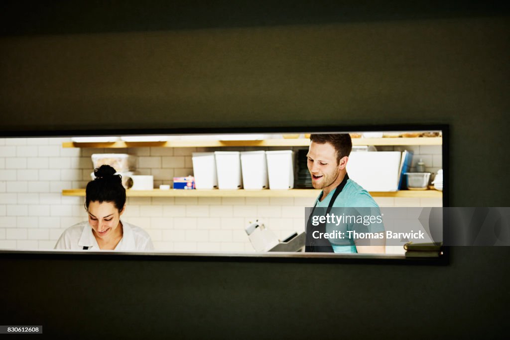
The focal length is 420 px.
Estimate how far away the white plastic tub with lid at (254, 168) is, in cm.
324.2
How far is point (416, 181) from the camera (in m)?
3.176
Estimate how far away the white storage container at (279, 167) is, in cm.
322.3
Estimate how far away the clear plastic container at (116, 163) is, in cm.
348.6
